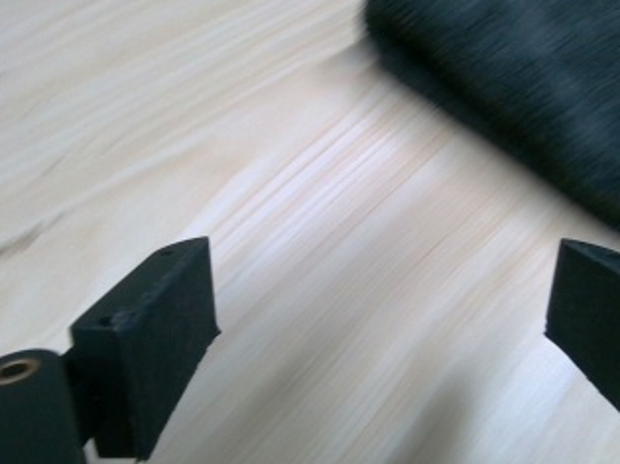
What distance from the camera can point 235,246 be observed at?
0.147 meters

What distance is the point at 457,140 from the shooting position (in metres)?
0.172

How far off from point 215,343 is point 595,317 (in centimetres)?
9.9

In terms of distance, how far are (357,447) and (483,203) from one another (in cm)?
9.6

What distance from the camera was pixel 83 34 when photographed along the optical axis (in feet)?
0.677

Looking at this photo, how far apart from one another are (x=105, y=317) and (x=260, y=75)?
0.150 m

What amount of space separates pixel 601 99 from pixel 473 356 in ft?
0.384

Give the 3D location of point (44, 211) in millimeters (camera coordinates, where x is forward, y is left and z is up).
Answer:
(155, 92, 7)

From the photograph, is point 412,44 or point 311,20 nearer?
point 412,44

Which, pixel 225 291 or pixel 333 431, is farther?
pixel 225 291

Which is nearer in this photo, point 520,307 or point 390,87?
point 520,307

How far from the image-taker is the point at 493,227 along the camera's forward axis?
0.150m

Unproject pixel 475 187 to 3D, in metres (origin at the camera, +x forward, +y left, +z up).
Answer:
(0.159, -0.064, 0.017)

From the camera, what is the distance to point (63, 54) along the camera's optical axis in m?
0.199

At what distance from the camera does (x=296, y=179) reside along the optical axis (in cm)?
16.1

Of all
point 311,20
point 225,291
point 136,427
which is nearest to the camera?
point 136,427

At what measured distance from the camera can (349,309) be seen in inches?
5.29

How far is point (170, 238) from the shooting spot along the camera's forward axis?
0.487ft

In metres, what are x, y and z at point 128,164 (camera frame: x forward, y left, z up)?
(0.165, 0.068, 0.026)

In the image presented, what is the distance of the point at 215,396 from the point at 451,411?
0.220 feet

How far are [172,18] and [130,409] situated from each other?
20.1 centimetres

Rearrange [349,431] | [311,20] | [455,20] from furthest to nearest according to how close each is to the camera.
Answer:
[311,20], [455,20], [349,431]

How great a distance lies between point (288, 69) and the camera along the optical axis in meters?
0.194
